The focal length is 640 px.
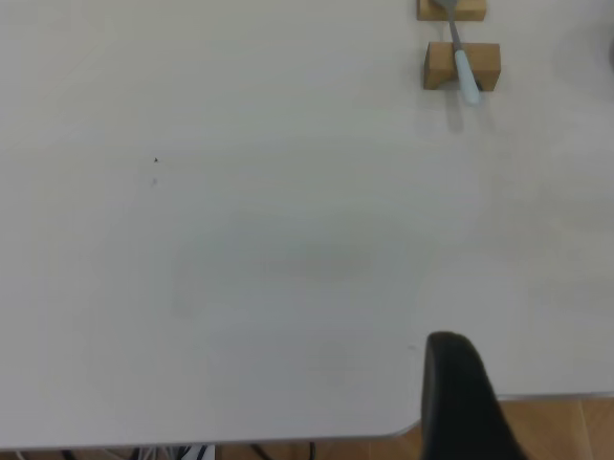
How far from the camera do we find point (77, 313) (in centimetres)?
50.4

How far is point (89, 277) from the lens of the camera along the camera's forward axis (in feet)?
1.693

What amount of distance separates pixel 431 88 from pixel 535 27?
4.84 inches

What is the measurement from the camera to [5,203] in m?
0.547

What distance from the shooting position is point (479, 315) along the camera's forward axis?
0.491 meters

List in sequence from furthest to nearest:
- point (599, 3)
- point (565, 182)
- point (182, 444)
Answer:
point (599, 3), point (565, 182), point (182, 444)

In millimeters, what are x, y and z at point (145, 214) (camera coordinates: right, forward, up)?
(-135, 538, 13)

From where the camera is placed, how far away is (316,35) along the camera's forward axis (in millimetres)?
612

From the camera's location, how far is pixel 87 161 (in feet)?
1.841

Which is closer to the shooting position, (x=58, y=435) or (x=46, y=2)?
(x=58, y=435)

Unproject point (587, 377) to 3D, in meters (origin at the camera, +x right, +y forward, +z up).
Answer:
(0.204, 0.469, -0.108)

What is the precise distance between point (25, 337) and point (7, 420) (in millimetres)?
61

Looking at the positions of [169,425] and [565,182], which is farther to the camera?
[565,182]

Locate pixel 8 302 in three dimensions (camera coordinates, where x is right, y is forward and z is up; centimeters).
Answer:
(-23.3, 51.0, -5.7)

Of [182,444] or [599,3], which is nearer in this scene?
[182,444]

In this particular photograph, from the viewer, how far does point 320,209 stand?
53.4cm

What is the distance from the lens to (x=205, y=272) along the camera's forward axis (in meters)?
0.514

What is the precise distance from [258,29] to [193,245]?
22.9cm

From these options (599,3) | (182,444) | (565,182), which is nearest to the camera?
(182,444)

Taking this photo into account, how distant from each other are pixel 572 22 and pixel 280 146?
0.302 metres

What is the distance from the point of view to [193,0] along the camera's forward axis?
0.635m

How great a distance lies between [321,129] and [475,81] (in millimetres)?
142

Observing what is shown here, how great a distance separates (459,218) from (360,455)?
2.564 ft
